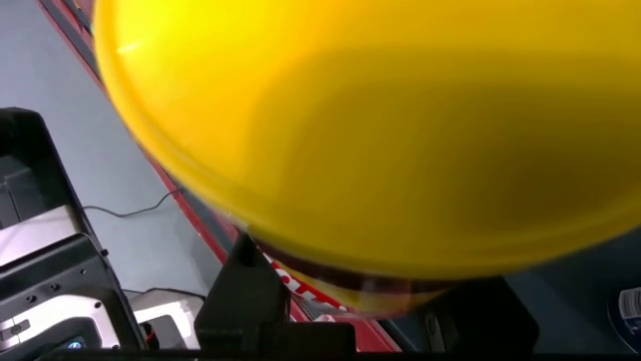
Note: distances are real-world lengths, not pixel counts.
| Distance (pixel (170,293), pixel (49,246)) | 72.2 centimeters. |
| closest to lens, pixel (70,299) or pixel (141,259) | Pixel (70,299). |
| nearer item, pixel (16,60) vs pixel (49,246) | Pixel (49,246). |
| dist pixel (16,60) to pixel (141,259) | 121.2 centimeters. |
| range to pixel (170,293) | 112.4 centimeters. |
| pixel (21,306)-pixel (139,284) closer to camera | Pixel (21,306). |
